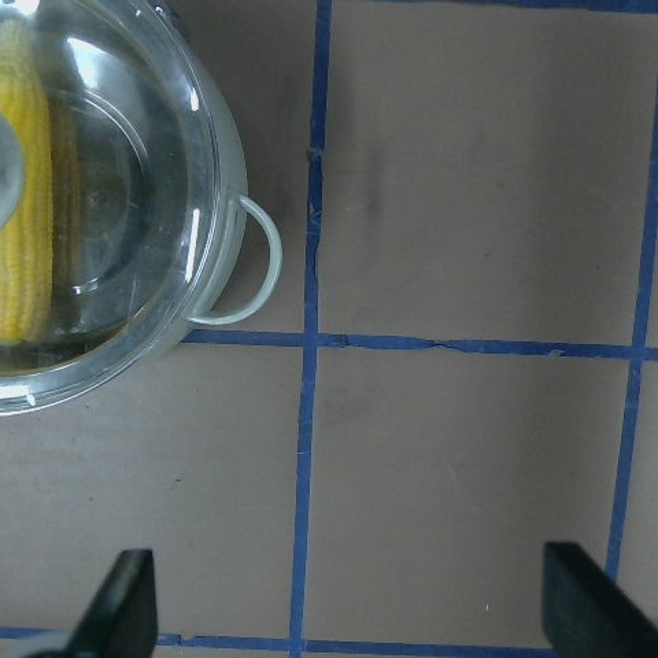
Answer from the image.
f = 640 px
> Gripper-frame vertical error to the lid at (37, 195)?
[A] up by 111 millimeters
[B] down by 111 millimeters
[A]
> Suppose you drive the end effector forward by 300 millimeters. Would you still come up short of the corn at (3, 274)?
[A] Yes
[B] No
[B]
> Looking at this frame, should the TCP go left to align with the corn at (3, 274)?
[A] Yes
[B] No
[A]
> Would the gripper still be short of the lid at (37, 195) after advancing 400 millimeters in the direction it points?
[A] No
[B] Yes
[A]
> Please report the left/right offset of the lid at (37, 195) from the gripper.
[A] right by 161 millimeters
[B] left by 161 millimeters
[B]
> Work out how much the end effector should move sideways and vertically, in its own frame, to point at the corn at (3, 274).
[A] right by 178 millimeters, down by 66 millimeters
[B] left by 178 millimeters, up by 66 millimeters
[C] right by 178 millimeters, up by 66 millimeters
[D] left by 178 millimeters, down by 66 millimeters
[B]
